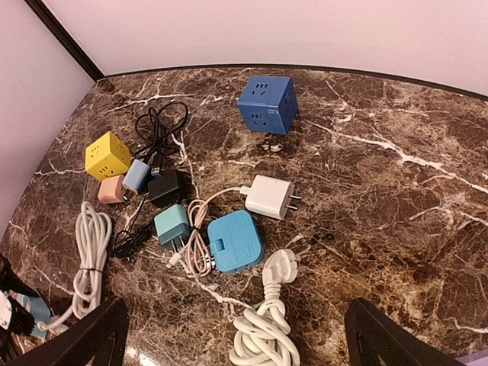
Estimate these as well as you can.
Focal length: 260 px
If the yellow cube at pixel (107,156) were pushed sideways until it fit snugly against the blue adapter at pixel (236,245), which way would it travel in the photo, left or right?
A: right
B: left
A
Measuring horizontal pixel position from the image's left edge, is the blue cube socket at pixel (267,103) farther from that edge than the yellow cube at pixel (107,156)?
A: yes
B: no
A
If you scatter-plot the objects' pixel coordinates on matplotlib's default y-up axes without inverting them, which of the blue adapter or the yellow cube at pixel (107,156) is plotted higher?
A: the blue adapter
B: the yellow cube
A
